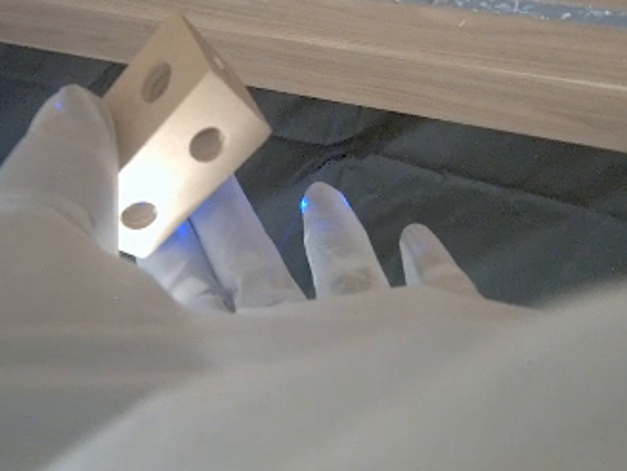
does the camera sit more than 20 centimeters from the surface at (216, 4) yes
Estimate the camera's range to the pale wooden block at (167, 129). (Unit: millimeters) Somewhere near 106 millimeters.
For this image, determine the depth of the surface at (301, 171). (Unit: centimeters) Maybe 58.4 centimeters.
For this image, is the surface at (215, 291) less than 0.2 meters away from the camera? yes
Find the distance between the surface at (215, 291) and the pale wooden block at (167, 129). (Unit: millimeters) Roughly 47 millimeters in a straight line.
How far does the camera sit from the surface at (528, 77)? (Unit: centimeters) It's about 37.9 centimeters away.
